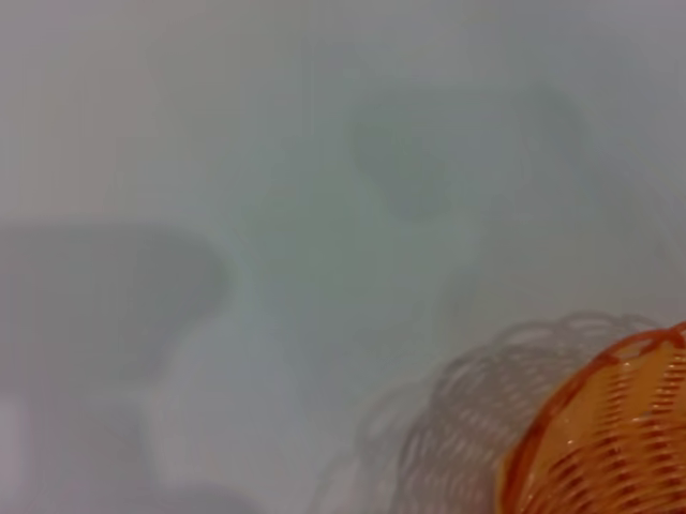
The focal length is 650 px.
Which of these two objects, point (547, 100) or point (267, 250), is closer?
point (267, 250)

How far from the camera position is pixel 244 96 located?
0.762ft

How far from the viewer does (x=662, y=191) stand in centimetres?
28.8

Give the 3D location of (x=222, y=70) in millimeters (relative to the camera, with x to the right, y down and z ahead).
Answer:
(-40, -68, 233)

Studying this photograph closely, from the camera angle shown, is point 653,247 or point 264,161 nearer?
point 264,161

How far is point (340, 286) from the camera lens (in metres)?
0.223

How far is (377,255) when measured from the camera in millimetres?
233

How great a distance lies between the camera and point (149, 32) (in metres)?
0.231

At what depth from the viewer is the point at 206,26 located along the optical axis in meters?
0.237

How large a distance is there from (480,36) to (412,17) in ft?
0.106

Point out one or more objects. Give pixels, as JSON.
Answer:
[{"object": "basket", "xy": [611, 439]}]

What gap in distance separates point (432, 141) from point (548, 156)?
5.4cm

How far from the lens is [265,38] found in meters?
0.243

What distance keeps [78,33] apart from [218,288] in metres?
0.098

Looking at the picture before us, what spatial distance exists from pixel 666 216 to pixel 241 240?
0.613ft

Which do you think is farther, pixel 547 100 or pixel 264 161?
pixel 547 100

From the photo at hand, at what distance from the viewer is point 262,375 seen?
208 mm

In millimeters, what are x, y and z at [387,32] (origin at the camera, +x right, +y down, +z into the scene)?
(21, -92, 265)
